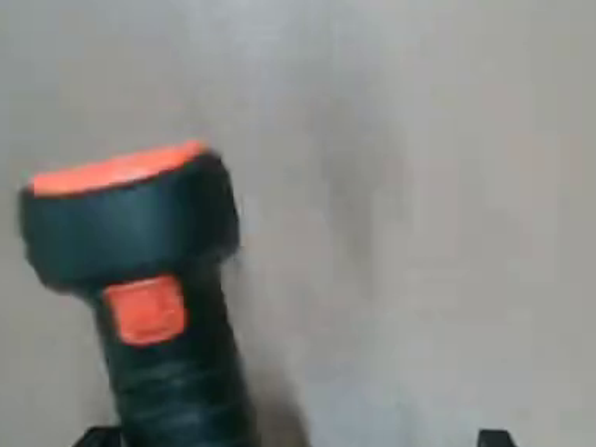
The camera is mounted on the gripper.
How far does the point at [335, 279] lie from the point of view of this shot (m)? around 0.210 m
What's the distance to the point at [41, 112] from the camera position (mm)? around 197 mm
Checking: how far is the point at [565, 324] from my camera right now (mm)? around 220 mm
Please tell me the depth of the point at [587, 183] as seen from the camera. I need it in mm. around 216 mm
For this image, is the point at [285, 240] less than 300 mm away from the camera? yes
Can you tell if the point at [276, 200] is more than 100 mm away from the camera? yes
